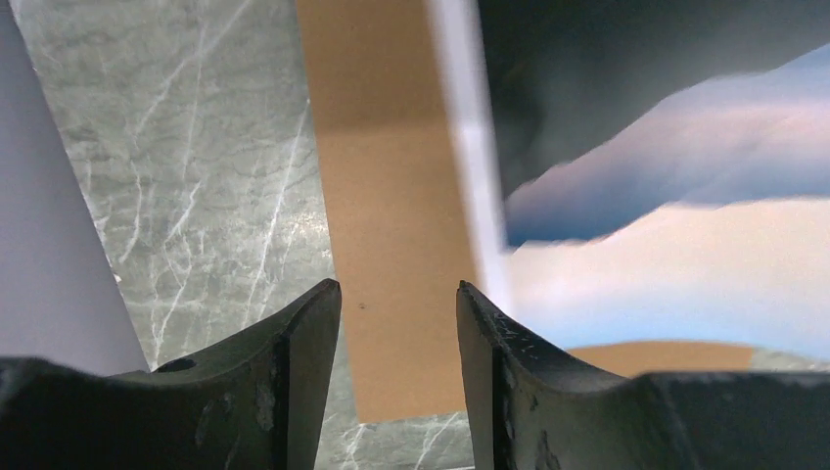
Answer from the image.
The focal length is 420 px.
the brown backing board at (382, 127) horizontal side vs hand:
Left
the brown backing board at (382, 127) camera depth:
22cm
